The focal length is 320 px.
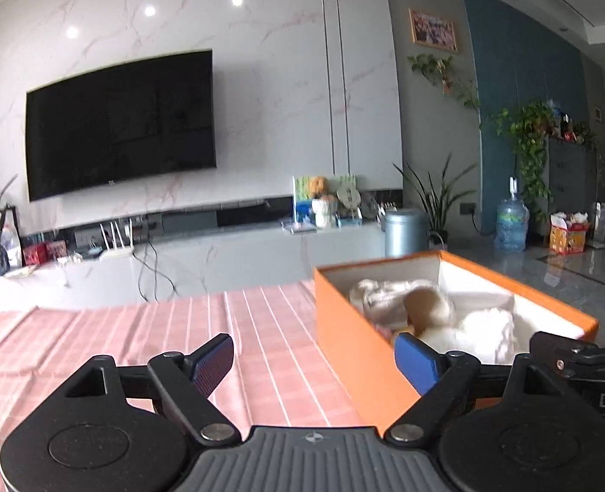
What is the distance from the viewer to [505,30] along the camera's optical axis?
1967 mm

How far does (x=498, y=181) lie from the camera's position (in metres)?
2.234

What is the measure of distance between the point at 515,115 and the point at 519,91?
328 millimetres

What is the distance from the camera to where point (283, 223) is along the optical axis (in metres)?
1.910

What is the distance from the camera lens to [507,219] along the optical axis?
6.910 ft

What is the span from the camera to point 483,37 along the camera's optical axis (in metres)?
1.950

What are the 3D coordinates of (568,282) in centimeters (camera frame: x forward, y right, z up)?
(147.0, 162.9, -20.3)

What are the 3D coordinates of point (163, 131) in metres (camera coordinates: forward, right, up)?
(1.545, -0.748, 0.618)

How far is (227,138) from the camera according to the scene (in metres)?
1.734

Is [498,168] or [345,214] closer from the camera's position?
[345,214]

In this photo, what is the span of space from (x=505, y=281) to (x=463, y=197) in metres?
2.152

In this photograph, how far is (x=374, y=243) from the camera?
1806 millimetres

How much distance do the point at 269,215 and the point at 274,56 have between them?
38.55 inches

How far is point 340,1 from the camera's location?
1684 millimetres

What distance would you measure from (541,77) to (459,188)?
1.677 m

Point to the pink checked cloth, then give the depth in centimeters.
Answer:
(139, 336), 49.3 centimeters

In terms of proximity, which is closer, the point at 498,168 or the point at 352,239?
the point at 352,239
